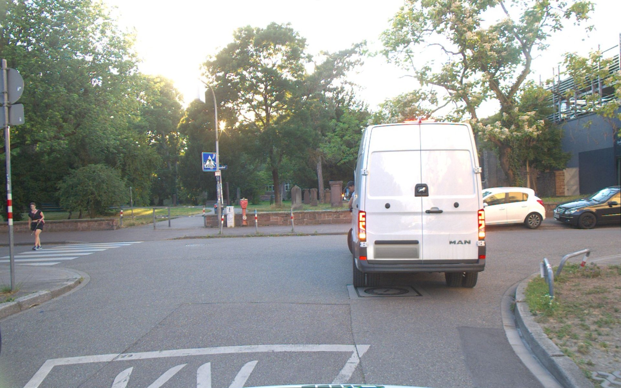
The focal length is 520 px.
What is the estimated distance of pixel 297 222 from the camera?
24.4 meters

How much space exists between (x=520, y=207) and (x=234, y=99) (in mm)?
25380

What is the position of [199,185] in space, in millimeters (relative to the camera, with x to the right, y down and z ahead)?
(-14925, -723, 67339)

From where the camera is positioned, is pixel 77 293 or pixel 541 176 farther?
pixel 541 176

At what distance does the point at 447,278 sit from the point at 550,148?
28130mm

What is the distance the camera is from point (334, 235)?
65.4ft

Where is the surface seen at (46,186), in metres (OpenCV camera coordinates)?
(-14.22, -0.21, 27.61)

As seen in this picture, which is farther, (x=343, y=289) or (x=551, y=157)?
(x=551, y=157)

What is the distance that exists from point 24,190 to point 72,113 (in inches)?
247

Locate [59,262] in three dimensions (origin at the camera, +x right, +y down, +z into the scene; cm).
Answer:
(-741, 197, 1509)

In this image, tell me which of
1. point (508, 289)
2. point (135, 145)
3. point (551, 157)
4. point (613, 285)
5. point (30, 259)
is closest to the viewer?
point (613, 285)

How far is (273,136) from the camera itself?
128ft

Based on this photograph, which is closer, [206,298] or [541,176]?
[206,298]

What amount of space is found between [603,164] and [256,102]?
2437 cm

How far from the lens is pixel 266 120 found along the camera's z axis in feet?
138

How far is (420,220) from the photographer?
7707mm

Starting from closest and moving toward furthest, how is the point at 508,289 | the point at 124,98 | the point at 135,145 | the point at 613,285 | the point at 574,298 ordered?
the point at 574,298 → the point at 613,285 → the point at 508,289 → the point at 124,98 → the point at 135,145

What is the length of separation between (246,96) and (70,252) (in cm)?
2476

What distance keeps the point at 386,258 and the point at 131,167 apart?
102 feet

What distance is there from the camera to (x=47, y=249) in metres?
19.1

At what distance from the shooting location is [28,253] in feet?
58.2

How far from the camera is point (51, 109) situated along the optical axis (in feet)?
89.8

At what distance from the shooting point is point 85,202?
26122mm
